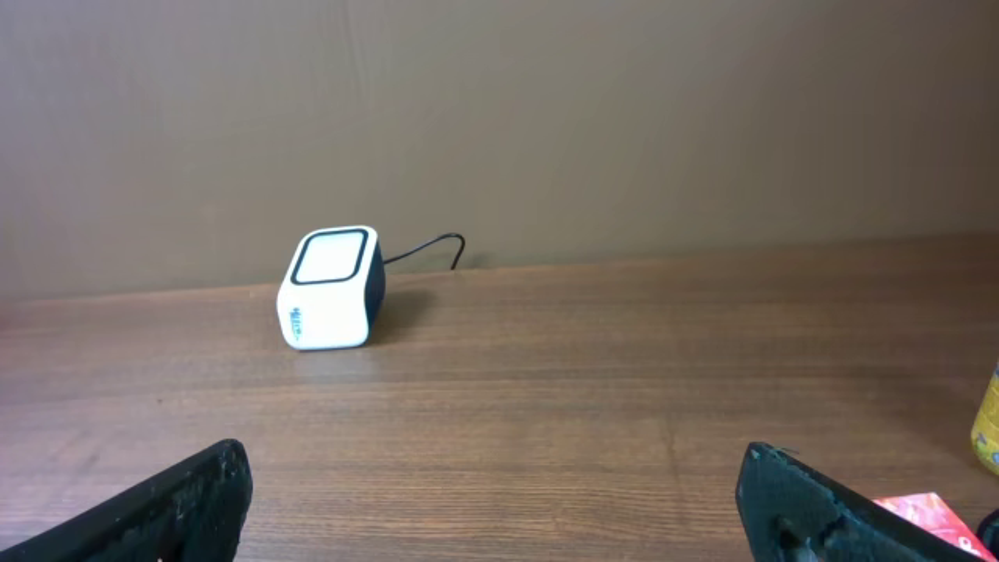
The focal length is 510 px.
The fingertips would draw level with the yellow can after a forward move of 16 cm.
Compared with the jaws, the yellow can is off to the right.
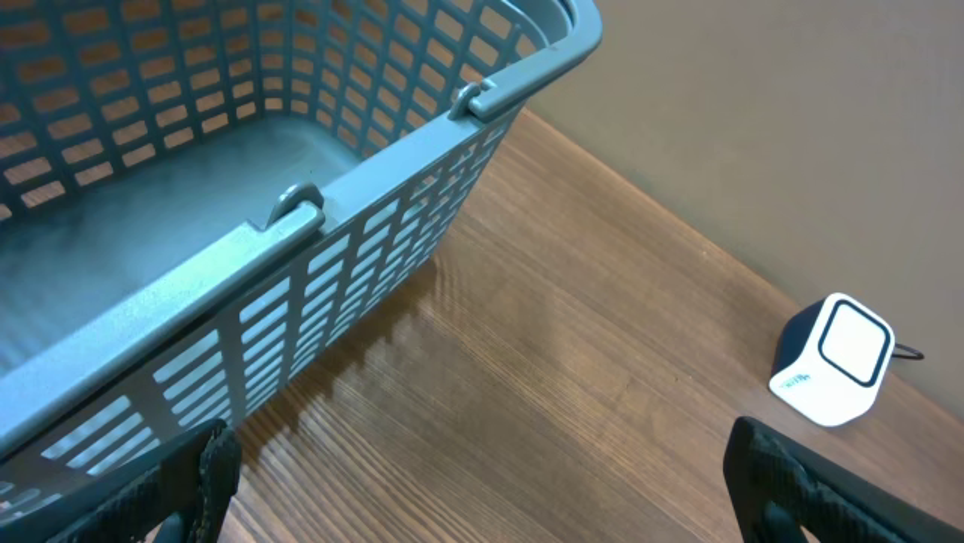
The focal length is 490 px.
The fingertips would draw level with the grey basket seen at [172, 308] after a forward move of 4 cm.
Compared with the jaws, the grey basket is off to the left.
